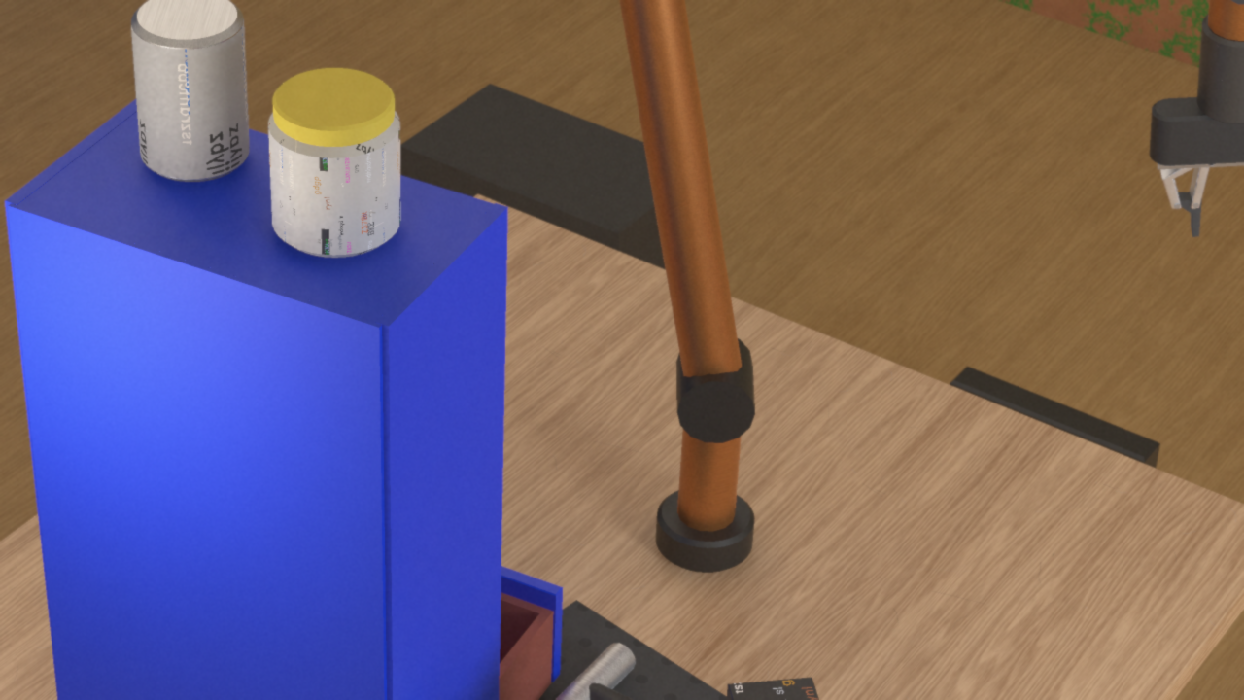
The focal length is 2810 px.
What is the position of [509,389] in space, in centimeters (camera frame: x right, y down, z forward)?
(-10.6, 3.7, 264.4)

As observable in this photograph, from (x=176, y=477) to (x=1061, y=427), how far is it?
72.98 inches

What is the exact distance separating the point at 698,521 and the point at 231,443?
2.080 feet

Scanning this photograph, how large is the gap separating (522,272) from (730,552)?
49.2 cm

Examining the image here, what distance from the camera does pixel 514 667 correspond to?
2.210m

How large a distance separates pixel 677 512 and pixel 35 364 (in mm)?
694

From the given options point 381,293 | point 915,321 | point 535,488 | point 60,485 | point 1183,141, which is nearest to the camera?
point 381,293

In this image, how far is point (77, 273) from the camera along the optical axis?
6.138ft

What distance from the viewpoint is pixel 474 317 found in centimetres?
189.2

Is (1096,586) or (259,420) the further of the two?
(1096,586)

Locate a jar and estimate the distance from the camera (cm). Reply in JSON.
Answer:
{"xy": [334, 162], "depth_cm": 178.4}

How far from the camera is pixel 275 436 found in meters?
1.866

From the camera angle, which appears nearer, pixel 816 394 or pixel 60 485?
pixel 60 485

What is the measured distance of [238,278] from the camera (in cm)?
180.9

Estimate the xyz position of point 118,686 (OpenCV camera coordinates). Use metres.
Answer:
(-0.374, 0.250, 2.085)

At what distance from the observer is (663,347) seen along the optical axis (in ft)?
8.886

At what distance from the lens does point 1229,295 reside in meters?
4.519

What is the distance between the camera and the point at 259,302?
5.931 feet
